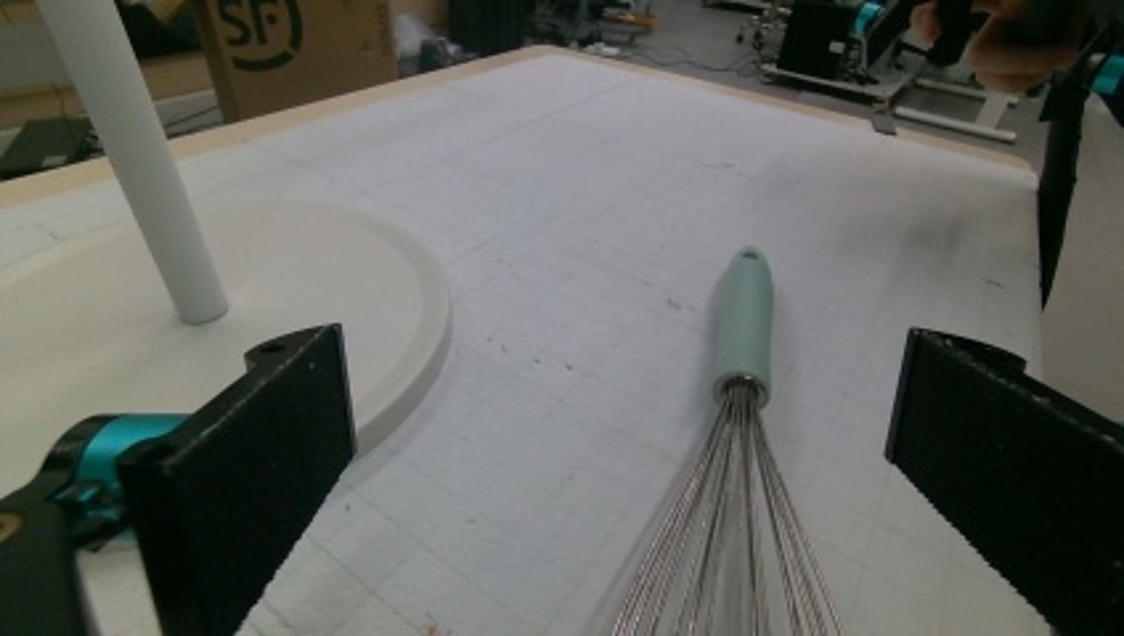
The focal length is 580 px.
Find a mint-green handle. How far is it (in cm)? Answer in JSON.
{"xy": [743, 303], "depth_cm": 25.9}
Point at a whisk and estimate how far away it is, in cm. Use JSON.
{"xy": [695, 592], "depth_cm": 17.4}
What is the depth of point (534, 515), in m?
0.191
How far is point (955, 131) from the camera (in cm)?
287.1
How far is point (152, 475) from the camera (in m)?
0.055
